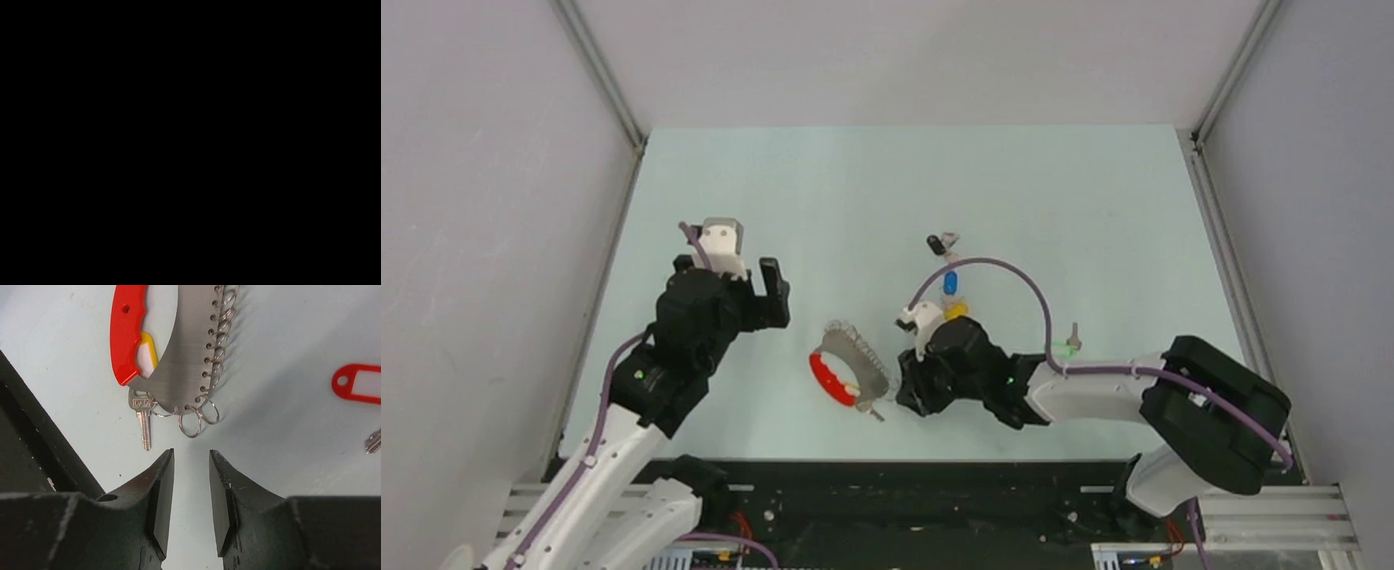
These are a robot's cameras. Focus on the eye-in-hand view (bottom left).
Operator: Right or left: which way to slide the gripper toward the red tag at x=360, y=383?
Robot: Right
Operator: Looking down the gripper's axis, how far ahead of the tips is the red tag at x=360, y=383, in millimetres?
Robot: Around 28 millimetres
